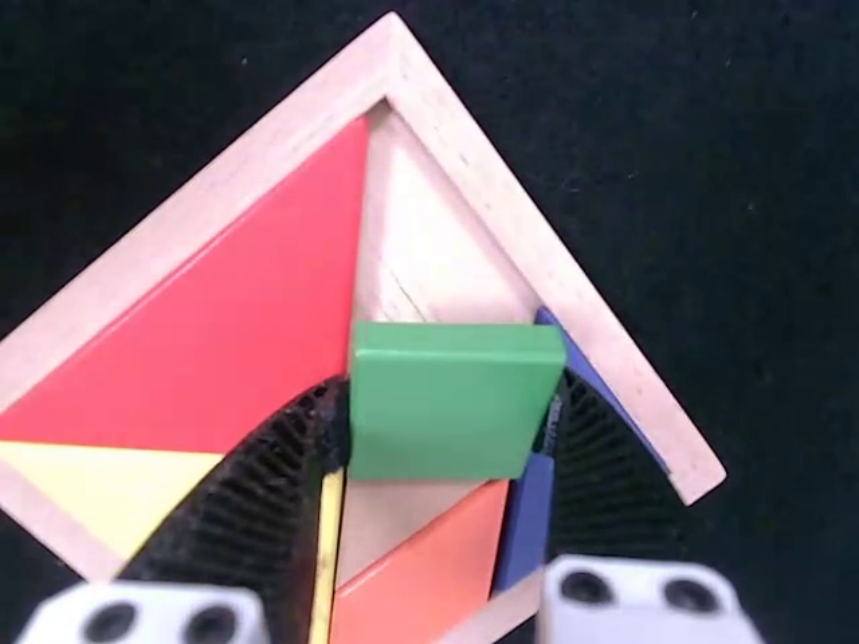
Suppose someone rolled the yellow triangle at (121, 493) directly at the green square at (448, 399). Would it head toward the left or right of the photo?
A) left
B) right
B
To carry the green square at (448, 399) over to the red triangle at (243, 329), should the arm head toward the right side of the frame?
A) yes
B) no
B
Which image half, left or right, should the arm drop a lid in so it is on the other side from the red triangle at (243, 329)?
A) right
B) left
A
